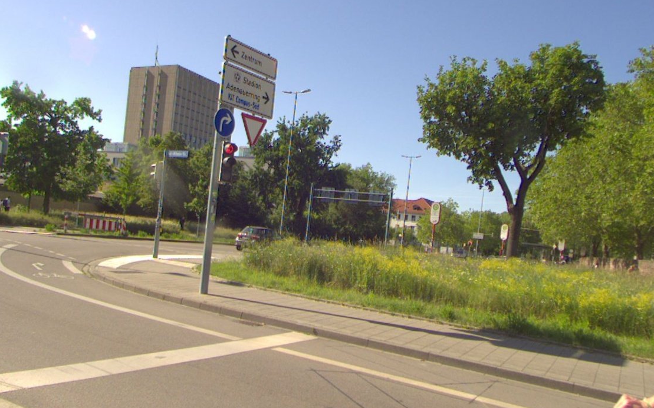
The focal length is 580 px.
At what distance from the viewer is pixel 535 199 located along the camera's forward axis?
6492 cm

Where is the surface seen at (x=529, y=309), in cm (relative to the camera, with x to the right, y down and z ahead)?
(434, 220, 1275)

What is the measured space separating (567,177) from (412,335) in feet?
140

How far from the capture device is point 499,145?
25.6 meters

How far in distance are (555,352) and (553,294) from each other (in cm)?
268

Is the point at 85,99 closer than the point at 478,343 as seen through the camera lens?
No

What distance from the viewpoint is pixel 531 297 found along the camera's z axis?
1286 cm

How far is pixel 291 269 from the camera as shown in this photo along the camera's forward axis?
51.0ft

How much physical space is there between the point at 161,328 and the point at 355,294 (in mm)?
6243

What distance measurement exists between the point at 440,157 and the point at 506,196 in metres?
3.70

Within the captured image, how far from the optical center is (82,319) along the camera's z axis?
8.28 meters

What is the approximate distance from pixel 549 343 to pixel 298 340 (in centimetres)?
484

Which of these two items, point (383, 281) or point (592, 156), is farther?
point (592, 156)

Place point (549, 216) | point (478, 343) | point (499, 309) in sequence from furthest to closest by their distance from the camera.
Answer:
point (549, 216) > point (499, 309) > point (478, 343)

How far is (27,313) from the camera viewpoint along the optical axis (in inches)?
320

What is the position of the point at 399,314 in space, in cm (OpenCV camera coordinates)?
(150, 223, 1214)

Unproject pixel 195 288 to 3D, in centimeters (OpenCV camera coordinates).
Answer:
(-298, 185, 1294)

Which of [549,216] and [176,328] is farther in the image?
[549,216]

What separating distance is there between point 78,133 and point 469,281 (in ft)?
160

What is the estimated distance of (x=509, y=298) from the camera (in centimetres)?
1306

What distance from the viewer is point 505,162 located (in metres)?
25.7

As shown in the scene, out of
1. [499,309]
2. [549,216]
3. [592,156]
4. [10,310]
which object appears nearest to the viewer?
[10,310]

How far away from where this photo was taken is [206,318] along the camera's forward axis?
9986 millimetres
